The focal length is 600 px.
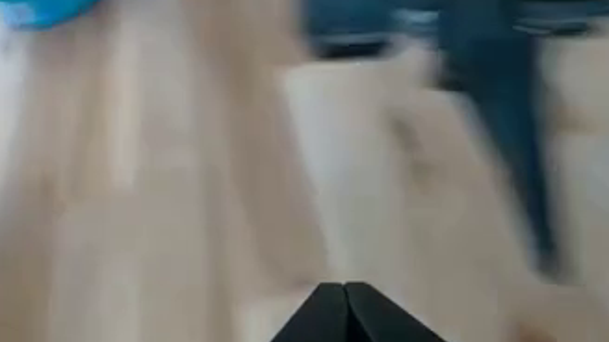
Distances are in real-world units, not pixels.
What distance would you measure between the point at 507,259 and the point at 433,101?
9.9 centimetres

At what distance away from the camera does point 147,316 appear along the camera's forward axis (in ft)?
0.845

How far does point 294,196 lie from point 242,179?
30 mm

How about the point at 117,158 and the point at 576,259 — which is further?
the point at 117,158

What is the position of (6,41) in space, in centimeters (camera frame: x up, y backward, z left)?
(9.2, -42.9, 21.3)

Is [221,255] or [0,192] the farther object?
[0,192]

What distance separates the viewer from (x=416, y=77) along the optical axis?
1.069 ft

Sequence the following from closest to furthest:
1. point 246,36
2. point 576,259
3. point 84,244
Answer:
1. point 576,259
2. point 84,244
3. point 246,36

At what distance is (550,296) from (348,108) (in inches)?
5.51

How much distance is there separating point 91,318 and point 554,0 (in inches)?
8.62

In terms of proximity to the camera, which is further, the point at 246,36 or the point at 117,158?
the point at 246,36

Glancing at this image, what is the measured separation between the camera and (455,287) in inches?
9.48

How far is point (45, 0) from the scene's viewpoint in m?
0.418

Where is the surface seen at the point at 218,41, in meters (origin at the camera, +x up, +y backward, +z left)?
(0.080, -0.380, 0.054)

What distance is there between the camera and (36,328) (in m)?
0.264

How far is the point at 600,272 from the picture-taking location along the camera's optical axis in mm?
234

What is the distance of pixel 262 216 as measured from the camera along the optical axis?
283 mm

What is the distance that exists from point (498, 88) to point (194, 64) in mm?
238

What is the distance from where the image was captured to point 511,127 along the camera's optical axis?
17.4cm

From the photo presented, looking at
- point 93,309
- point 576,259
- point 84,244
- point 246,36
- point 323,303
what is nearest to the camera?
point 323,303

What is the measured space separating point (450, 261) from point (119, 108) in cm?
21.4

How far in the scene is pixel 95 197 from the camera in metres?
0.311

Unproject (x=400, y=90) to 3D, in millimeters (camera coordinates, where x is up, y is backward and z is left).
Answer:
(42, -322, -50)
